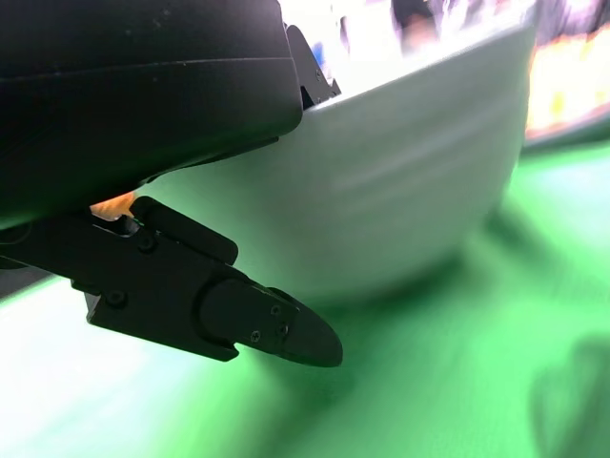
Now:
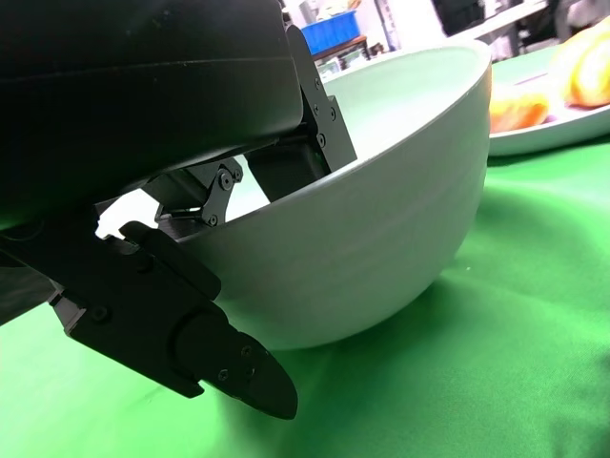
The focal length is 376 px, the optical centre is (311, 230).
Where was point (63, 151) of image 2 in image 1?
on the gripper
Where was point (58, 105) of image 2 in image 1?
on the gripper
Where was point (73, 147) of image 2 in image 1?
on the gripper
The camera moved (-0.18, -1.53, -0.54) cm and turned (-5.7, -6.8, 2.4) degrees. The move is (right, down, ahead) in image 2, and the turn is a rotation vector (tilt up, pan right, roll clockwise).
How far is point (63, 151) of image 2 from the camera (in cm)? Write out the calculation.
Match in image 1: it moves with the camera, so can't triangulate
Depth by eye ≈ 4.8 cm
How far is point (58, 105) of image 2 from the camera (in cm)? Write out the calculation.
Match in image 1: it moves with the camera, so can't triangulate
Depth by eye ≈ 4.7 cm
